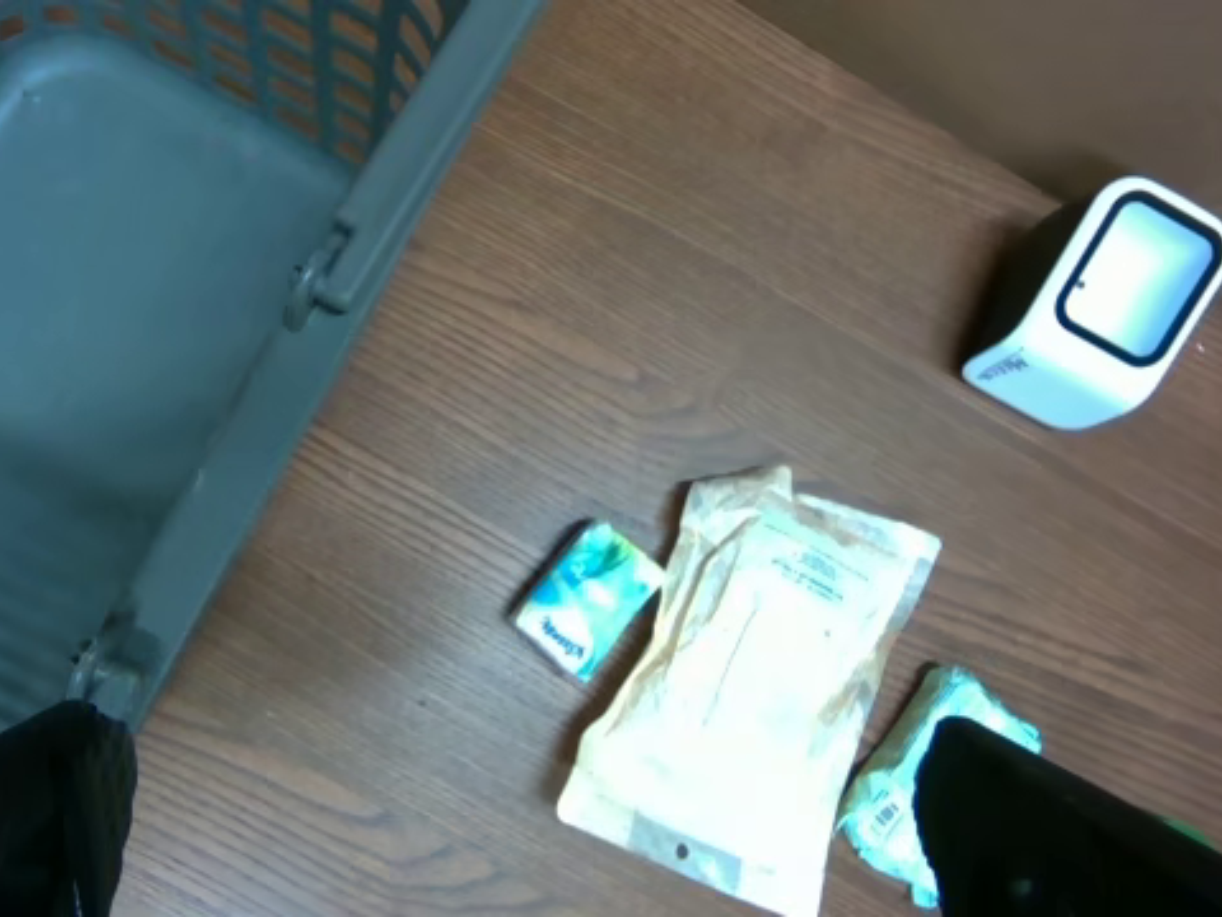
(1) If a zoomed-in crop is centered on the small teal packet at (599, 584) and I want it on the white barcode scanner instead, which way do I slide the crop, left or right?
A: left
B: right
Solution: B
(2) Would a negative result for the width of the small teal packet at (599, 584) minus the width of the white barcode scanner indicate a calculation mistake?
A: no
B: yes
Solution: A
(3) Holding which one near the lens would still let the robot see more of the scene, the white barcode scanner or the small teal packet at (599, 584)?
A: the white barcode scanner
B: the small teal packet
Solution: B
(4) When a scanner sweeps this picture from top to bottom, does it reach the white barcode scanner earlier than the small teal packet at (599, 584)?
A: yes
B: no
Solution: A
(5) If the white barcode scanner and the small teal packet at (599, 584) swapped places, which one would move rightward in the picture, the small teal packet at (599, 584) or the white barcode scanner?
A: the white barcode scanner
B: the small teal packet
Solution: B
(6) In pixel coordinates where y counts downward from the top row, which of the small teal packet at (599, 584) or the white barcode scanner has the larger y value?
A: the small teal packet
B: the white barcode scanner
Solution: A
